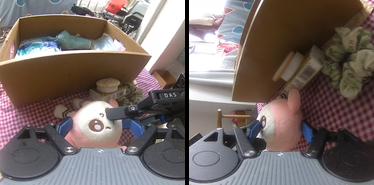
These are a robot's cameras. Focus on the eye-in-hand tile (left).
> depth of the teal cloth @ (72, 41)
(Unit: cm)
32.6
> depth from camera for the cardboard box @ (72, 74)
(Unit: cm)
18.3
> Am I right that the surface at (156, 116) is closer to the camera than the round puff @ (108, 85), or not? Write 1 for yes and 0 for no.
1
> In three-dimensional space, how far apart are the cardboard box @ (72, 74) and the surface at (156, 116)? (Unit: cm)
17.5
